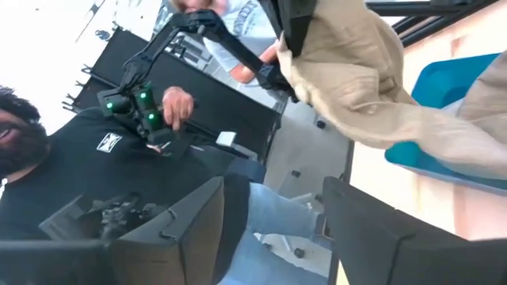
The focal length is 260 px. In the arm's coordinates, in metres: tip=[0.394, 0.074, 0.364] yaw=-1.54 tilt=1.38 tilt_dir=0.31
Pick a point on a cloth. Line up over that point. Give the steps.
Cloth: pixel (344, 74)
Spot straight below the gripper: below the picture
Error right in the picture ≈ 0.030 m
Error up in the picture ≈ 0.149 m
Picture right, in the arm's axes = (cos(yaw), sin(yaw)) = (cos(-1.54), sin(-1.54)) = (0.031, -1.000)
Picture up, in the arm's axes = (-sin(yaw), cos(yaw)) = (1.000, 0.031)
Move = error right × picture right + error up × picture up = 0.030 × (0.031, -1.000) + 0.149 × (1.000, 0.031) = (0.150, -0.025) m
Target = tip + move = (0.394, 0.074) + (0.150, -0.025) = (0.544, 0.049) m
Distance to move = √(0.150² + (-0.025)²) = 0.152 m
Lined up to begin with (within 0.02 m)? 0.152 ≥ 0.02, so no
